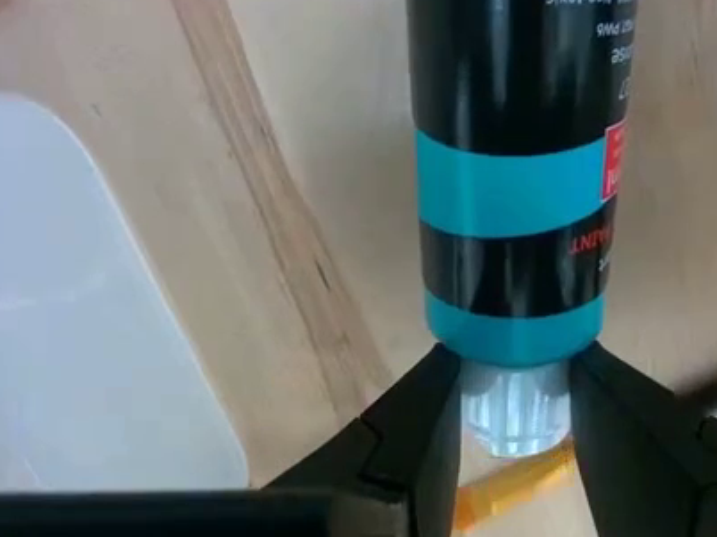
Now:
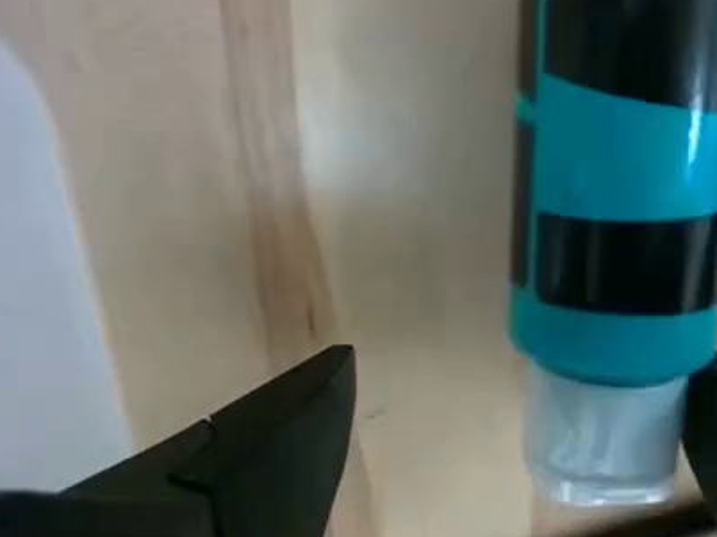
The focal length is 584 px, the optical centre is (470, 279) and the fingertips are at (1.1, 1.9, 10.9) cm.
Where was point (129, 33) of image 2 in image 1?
[120, 66]
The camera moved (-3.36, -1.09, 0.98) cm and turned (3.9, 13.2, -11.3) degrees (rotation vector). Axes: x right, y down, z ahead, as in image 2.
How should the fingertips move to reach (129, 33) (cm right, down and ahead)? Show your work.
Match in image 1: (120, 66)
Lens distortion: small
Corrected for the turn = (120, 66) rotated by (-3.9, -13.2, 11.3) degrees = (-24, -11)
Shift in x = -24 - 129 = -153 px
Pixels from centre = -24 - 470 = -494 px
Depth = (focal length * move right - pixels from centre * move ahead) / shift = (584 * (-3.36) - (-494) * 0.98) / (-153) = (-1962.24 - (-484.12)) / (-153) = -1478.12 / (-153) = 9.7 cm
Right of the camera = (x - centre x) * depth / focal length = (129 - 470) * 9.7 / 584 = -5.7 cm
Down from the camera = (y - centre y) * depth / focal length = (33 - 279) * 9.7 / 584 = -4.1 cm
From the fingertips = (right, down, depth) - fingertips = (-5.7, -4.1, 9.7) - (1.1, 1.9, 10.9) = (-6.8, -6.0, -1.2) cm
Between the fingers? no
